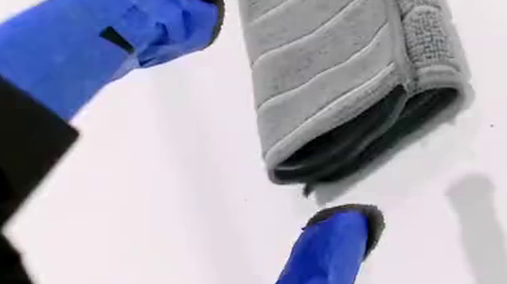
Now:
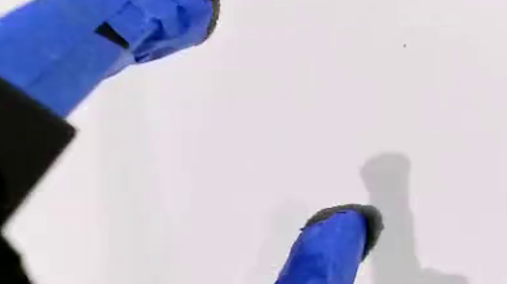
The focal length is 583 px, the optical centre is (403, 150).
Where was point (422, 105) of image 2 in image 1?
out of view
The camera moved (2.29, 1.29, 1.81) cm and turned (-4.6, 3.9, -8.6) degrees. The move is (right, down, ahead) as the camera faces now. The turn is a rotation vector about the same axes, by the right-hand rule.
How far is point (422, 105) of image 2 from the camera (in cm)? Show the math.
Same point in image 1: out of view, so can't triangulate
Estimated depth ≈ 19.0 cm
